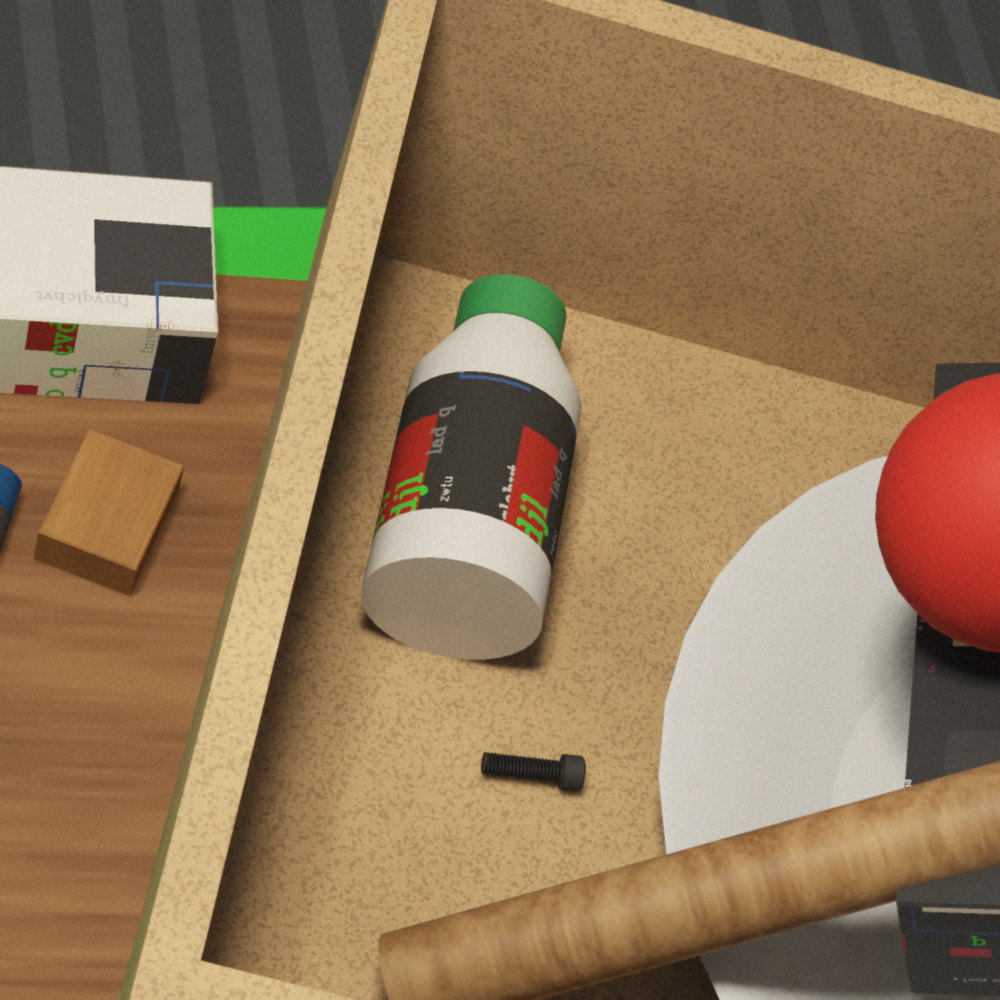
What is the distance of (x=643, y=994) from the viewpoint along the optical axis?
694mm

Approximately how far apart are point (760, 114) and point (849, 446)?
0.119 m

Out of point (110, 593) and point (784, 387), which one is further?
point (784, 387)

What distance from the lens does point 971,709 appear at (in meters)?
0.673

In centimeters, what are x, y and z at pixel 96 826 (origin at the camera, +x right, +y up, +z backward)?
(-10.0, -8.1, -68.7)

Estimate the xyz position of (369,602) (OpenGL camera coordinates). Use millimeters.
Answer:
(-34, -26, -716)

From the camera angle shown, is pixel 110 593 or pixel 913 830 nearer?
pixel 913 830

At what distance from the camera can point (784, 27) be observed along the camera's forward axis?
212.6 cm

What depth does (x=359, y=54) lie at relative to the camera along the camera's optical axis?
2.012 metres

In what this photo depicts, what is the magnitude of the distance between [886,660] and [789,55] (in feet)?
0.547

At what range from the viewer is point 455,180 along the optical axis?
0.767 m

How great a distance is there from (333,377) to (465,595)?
0.323 ft

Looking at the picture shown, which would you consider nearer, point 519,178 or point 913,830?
point 913,830

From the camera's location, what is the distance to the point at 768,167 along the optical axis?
74.2 centimetres

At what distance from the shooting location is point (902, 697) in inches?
29.69

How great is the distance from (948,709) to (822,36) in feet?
4.982

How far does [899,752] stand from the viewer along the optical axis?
745mm

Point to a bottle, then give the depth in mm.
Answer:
(478, 479), 707 mm
